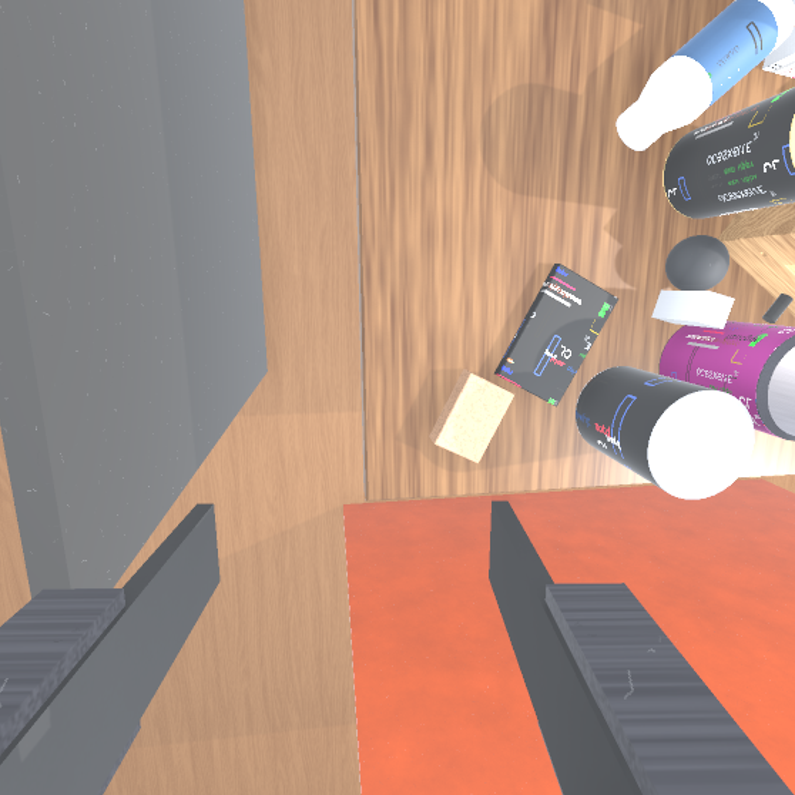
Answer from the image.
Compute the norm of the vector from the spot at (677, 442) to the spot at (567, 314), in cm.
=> Around 12.8 centimeters
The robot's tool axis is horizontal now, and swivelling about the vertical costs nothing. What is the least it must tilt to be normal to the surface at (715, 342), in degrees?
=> Around 0°
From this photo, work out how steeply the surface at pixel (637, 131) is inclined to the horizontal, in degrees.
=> Around 89°
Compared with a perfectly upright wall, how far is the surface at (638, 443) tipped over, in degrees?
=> Around 0°
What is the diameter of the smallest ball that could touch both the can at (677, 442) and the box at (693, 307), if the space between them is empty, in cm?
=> Around 4.3 centimeters
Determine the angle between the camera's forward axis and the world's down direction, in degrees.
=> Around 14°
